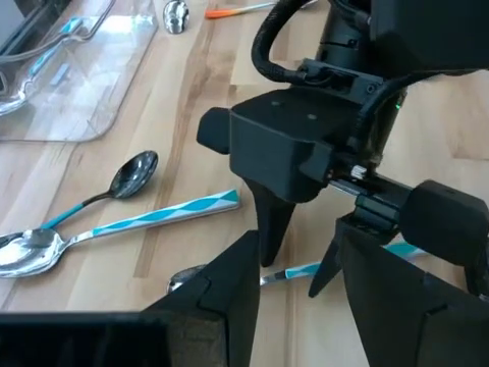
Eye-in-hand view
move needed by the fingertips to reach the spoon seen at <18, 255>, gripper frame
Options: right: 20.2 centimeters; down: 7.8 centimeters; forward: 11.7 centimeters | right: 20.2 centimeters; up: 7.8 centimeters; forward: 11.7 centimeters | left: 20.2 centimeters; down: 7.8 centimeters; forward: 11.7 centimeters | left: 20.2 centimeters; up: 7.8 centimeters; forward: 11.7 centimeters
left: 20.2 centimeters; down: 7.8 centimeters; forward: 11.7 centimeters

